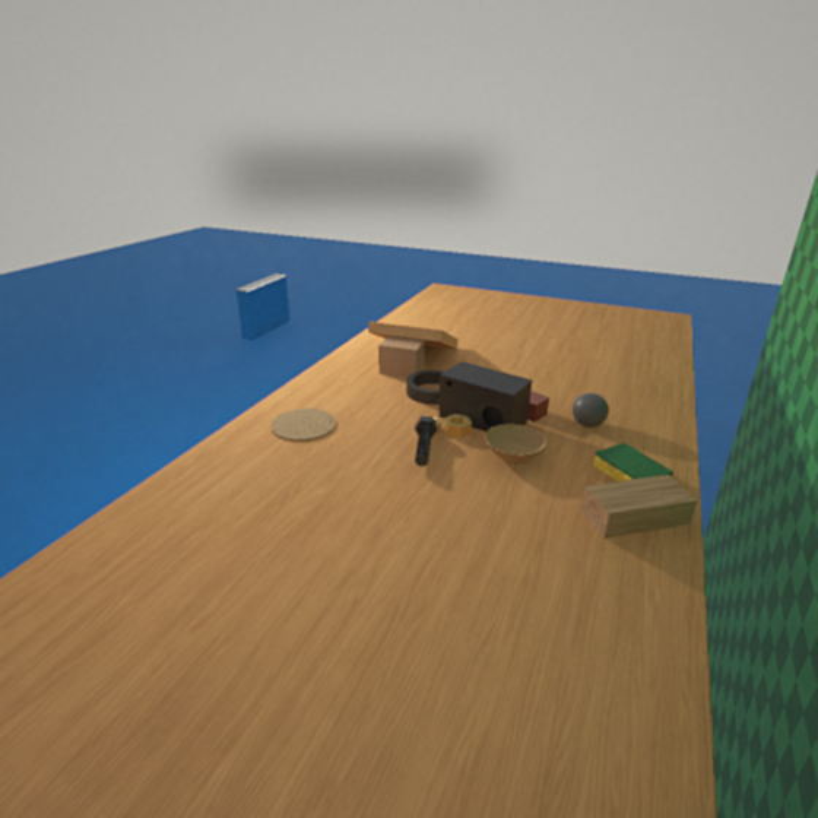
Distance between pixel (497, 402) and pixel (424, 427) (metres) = 0.119
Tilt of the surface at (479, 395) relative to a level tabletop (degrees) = 89
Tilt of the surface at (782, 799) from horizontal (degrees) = 90
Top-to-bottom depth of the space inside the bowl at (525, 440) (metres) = 0.023
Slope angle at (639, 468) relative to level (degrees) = 1
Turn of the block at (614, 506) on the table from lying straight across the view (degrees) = 14
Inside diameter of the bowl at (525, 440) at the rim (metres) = 0.086
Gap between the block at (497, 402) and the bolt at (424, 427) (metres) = 0.050
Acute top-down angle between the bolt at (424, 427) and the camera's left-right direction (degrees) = 85
